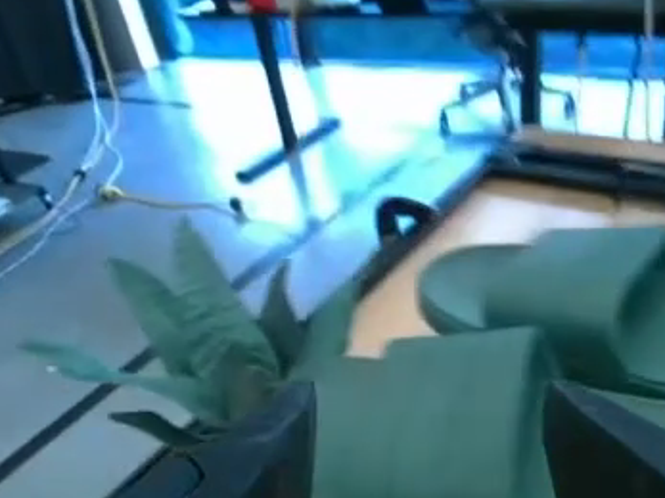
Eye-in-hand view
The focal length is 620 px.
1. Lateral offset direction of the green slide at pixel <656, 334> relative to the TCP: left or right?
right
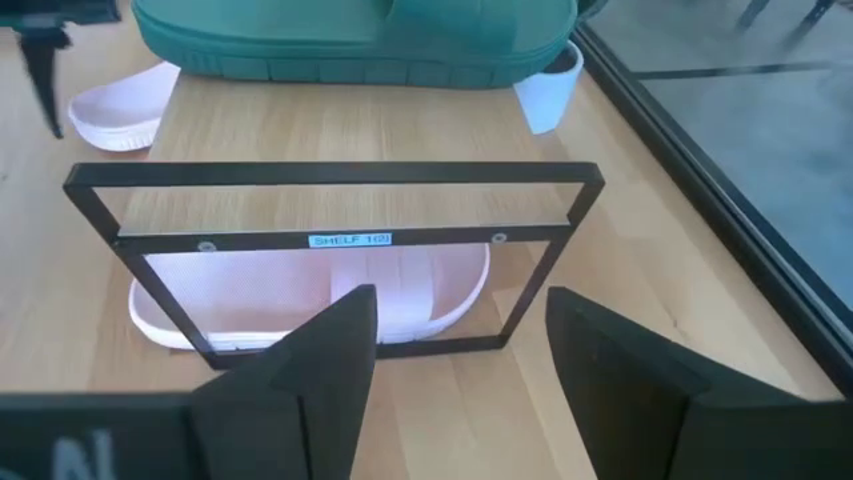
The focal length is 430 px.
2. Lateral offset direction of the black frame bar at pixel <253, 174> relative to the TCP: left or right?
left
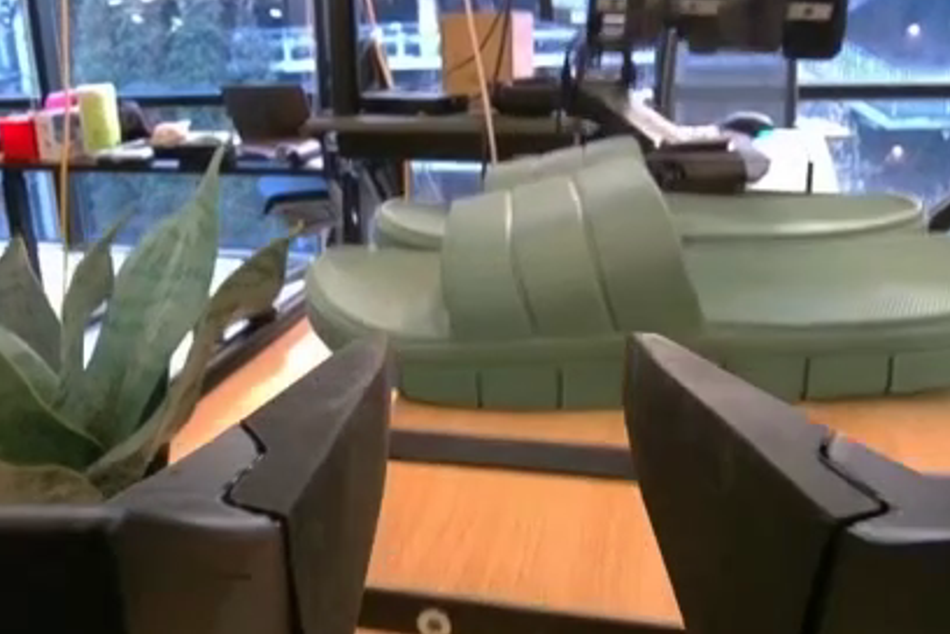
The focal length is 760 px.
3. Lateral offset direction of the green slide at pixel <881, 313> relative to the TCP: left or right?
right
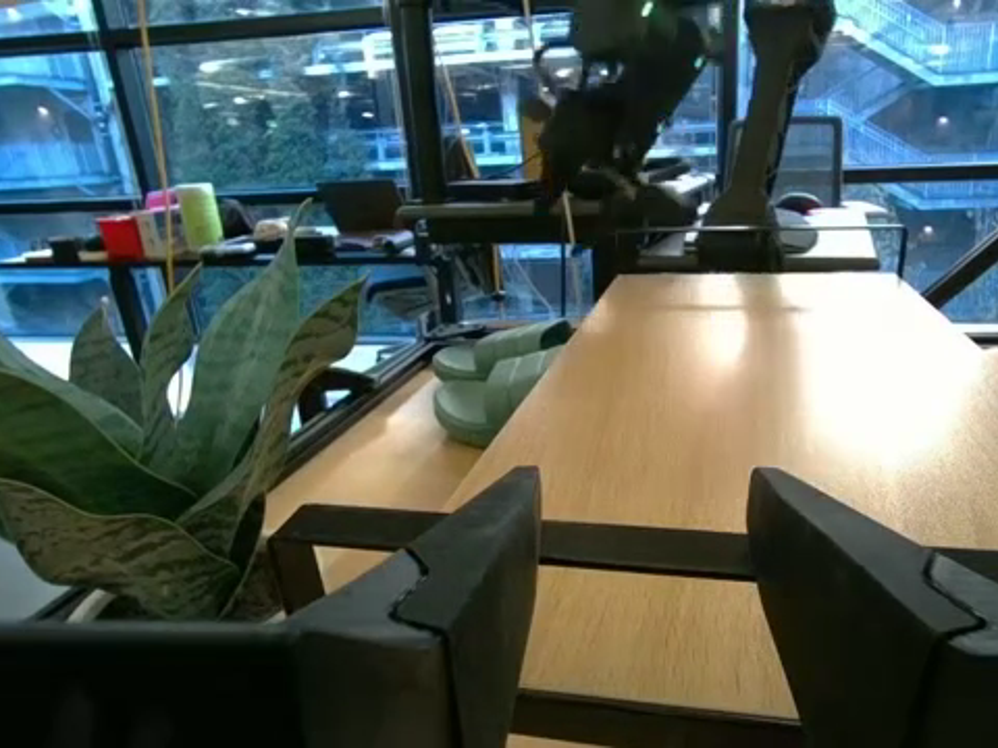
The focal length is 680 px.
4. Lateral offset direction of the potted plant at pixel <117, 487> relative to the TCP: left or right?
left
